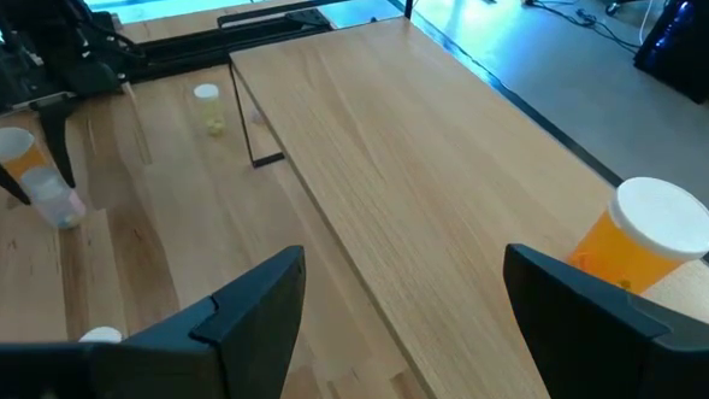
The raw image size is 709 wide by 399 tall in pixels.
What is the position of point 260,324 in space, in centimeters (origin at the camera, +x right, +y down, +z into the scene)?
(-1.8, 2.4, 7.5)

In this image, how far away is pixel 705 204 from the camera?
1510mm

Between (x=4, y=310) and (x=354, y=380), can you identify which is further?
(x=4, y=310)

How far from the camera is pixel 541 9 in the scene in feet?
8.247

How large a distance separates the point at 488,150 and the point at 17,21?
54.4cm

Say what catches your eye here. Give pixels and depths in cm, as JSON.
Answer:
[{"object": "shelf", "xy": [390, 133], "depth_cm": 29.9}]

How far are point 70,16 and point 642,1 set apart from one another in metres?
3.333

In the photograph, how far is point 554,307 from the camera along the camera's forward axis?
0.080m

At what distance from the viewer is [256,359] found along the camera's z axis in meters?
0.074

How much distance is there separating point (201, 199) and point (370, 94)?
0.750 feet

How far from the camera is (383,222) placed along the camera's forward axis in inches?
9.69

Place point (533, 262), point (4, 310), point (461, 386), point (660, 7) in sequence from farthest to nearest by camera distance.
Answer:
point (660, 7) > point (4, 310) > point (461, 386) > point (533, 262)

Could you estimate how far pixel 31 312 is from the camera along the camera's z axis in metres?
0.349

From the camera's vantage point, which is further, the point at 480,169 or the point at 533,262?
the point at 480,169

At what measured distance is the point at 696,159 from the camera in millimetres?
1678

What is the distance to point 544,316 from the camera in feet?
0.274

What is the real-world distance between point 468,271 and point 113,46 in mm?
560

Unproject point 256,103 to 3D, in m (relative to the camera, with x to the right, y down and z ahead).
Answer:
(-0.078, -0.078, 0.316)
